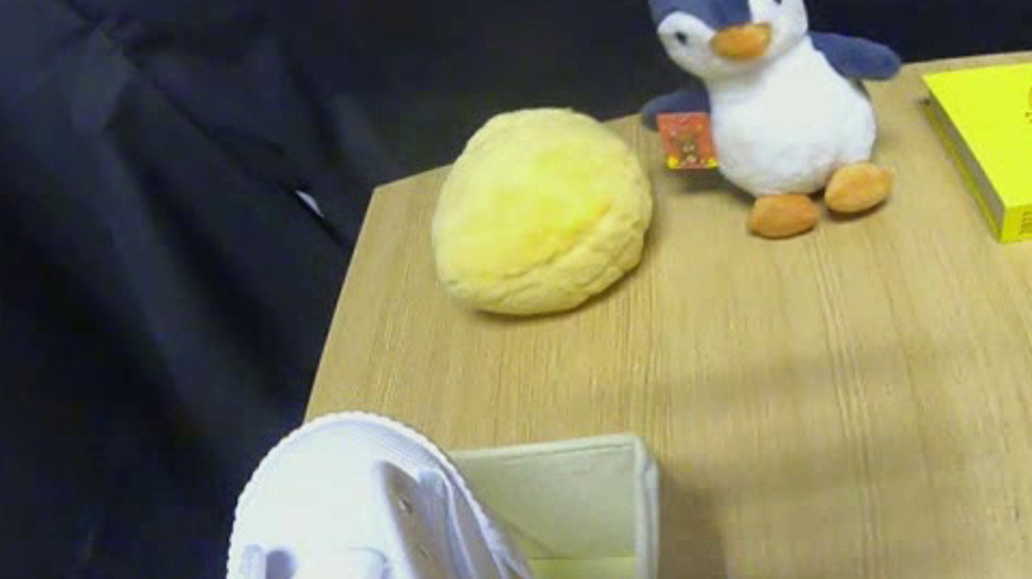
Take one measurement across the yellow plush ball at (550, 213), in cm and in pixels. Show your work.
True span: about 14.9 cm
Edge pixels: (435, 213), (653, 213)
Span in pixels = 653 - 435 = 218 px
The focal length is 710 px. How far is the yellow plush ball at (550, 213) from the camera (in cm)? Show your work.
Depth = focal length * true span / span in pixels = 710 * 14.9 / 218 = 48.5 cm
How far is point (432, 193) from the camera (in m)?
0.698
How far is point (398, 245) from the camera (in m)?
0.668
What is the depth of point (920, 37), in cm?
54.3
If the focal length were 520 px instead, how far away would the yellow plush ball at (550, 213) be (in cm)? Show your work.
Depth = focal length * true span / span in pixels = 520 * 14.9 / 218 = 35.5 cm
